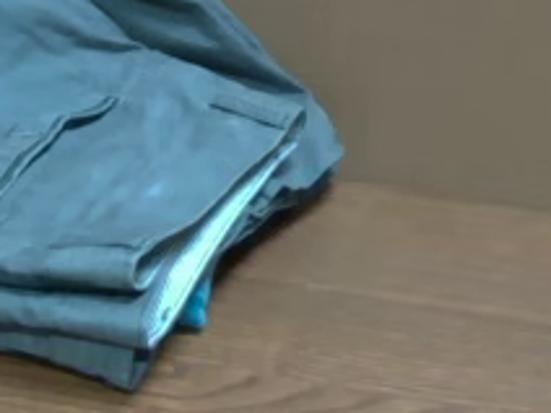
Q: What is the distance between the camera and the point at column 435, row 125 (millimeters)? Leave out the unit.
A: 594
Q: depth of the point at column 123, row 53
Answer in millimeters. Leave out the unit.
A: 545
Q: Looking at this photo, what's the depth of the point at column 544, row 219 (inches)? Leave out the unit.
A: 23.5
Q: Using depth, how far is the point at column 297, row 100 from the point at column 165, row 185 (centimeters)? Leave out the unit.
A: 16.0
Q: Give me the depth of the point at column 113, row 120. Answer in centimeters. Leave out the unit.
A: 49.3
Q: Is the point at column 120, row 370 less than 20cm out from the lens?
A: No.
